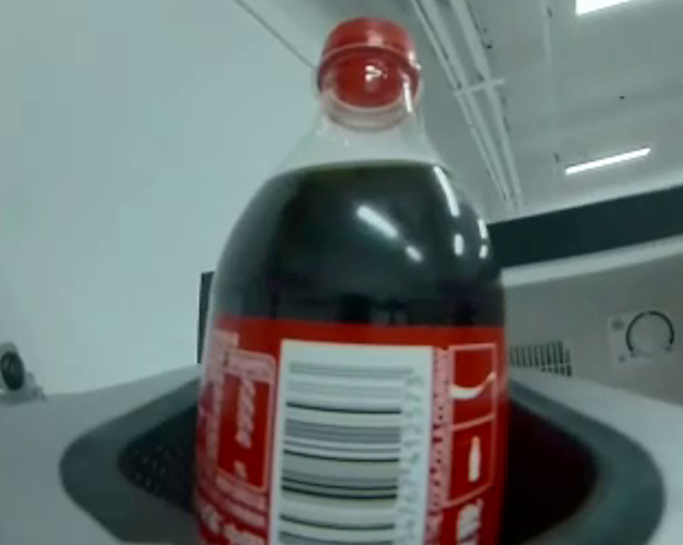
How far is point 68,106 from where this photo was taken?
1.437 ft

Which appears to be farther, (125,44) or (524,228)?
(125,44)

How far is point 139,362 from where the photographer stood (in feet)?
1.834

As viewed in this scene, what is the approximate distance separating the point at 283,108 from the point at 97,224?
2.270 ft

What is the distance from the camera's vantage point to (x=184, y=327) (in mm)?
649

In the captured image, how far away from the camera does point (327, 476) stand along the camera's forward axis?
6.4cm

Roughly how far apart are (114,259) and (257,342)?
1.987 ft

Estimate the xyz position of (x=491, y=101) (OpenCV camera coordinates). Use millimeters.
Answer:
(1199, -1306, 2234)

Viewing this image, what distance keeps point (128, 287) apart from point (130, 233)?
0.101 meters

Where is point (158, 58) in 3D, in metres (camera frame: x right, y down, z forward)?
(-0.419, -0.464, 0.584)

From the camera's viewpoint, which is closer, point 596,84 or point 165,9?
point 165,9

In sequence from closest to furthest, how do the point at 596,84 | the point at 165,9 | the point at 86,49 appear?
the point at 86,49 < the point at 165,9 < the point at 596,84

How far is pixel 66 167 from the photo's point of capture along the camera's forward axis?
449mm

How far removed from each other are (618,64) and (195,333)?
459.1cm

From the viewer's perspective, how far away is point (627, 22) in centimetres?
199.7

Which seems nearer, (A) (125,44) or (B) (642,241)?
(B) (642,241)

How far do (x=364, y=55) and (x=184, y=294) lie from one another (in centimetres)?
66.5

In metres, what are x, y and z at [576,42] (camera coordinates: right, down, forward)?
(2.418, -2.199, 2.381)

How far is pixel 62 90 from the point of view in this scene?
1.386 ft

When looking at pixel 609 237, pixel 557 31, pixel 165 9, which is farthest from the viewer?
pixel 557 31

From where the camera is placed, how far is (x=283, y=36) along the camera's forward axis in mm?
959

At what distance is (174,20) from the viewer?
0.606m

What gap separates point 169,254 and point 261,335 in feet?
2.138
